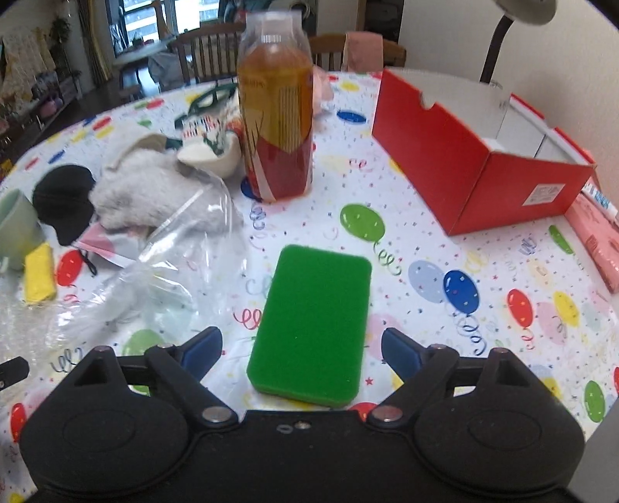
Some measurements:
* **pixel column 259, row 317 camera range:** 21.7 centimetres
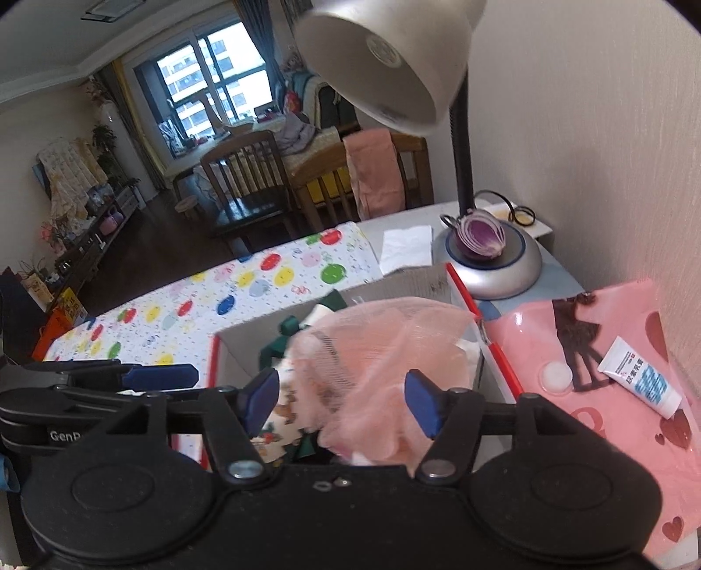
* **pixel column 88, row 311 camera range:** 232.7 centimetres
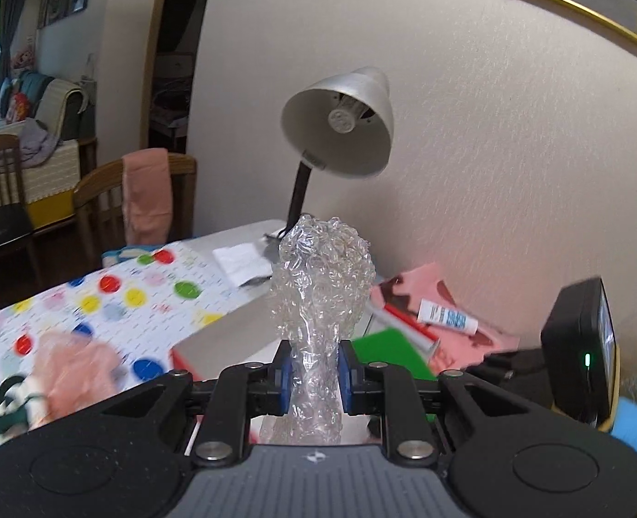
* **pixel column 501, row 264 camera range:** 61.7 centimetres
